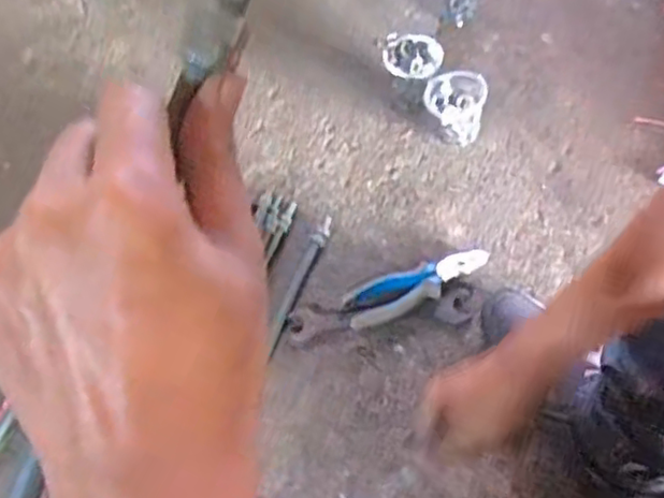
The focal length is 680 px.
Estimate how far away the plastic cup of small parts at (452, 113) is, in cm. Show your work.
Edges: (460, 70), (460, 147)
Actual span across the view ≈ 9.9 cm
Apparent span = 147 - 70 = 77 px
Depth = focal length · actual span / apparent span = 680 · 9.9 / 77 = 87.4 cm
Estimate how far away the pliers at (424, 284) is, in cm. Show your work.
Edges: (340, 310), (487, 251)
Actual span across the view ≈ 18.2 cm
Apparent span = √((487 - 340)² + (310 - 251)²) = 158 px
Depth = focal length · actual span / apparent span = 680 · 18.2 / 158 = 78.3 cm
